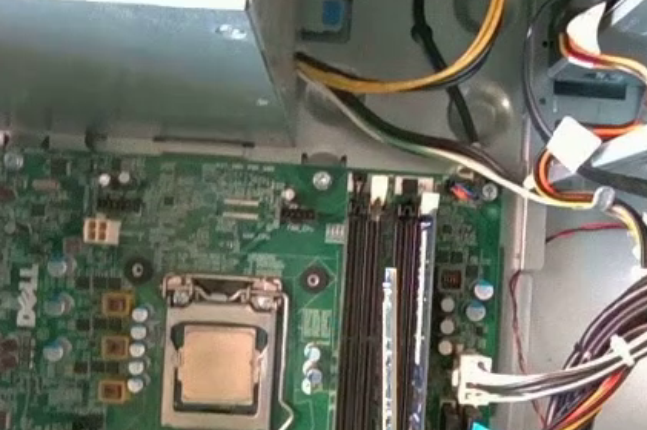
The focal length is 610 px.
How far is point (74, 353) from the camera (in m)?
0.26
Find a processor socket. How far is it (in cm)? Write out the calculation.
Location: (225, 321)
Edge pixels: (165, 359), (284, 361)
Size in the image = √((284 − 165)² + (361 − 359)²) = 119 px
Real size ≈ 5.0 cm
Depth = focal length × real size / size in the image = 610 × 5.0 / 119 = 25.6 cm
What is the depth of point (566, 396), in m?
0.22
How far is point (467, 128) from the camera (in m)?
0.28
